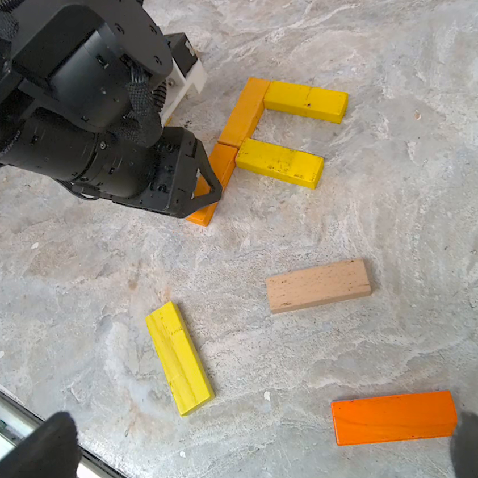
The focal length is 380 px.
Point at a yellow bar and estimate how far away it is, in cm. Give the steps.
Location: (321, 104)
Endpoints: (266, 92), (346, 109)
Span in pixels = √((346 − 266)² + (109 − 92)²) = 82 px
Physical span ≈ 9.3 cm
Distance = focal length × physical span / span in pixels = 380 × 9.3 / 82 = 43.1 cm
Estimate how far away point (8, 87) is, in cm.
21.2
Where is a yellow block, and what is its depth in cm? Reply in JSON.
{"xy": [173, 345], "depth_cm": 34.0}
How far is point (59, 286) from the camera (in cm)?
40.2
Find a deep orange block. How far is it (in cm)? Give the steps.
Location: (405, 416)
Endpoints: (333, 423), (456, 412)
Span in pixels = √((456 − 333)² + (423 − 412)²) = 123 px
Physical span ≈ 9.0 cm
Distance = focal length × physical span / span in pixels = 380 × 9.0 / 123 = 27.8 cm
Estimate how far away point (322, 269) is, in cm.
34.5
